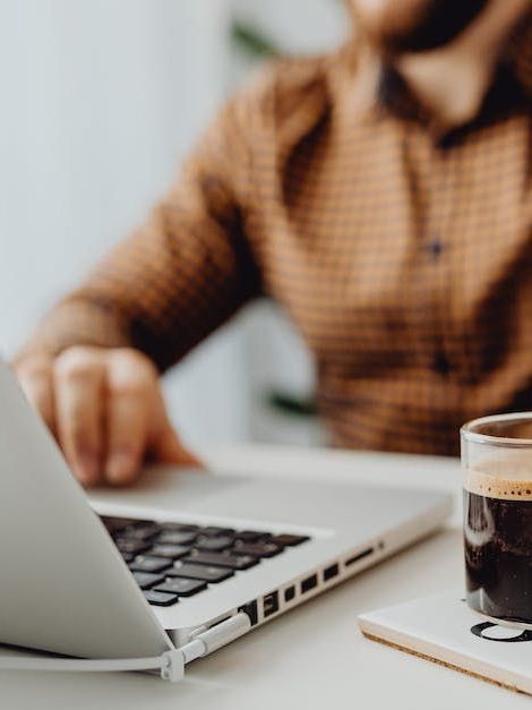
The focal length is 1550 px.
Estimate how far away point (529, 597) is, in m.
0.669
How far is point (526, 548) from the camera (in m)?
0.671
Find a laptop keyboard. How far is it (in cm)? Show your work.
Position in the image: (189, 555)
Endpoints: (123, 557), (307, 539)
Apparent span = √((307 − 123)² + (557 − 539)²) = 185 px
Actual span ≈ 8.7 cm
Depth = focal length × actual span / apparent span = 1550 × 8.7 / 185 = 72.9 cm
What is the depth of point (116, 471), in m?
0.912
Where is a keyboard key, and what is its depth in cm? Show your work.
Position in the image: (222, 559)
Endpoints: (183, 557), (257, 563)
Apparent span = √((257 − 183)² + (563 − 557)²) = 74 px
Actual span ≈ 3.4 cm
Depth = focal length × actual span / apparent span = 1550 × 3.4 / 74 = 71.2 cm
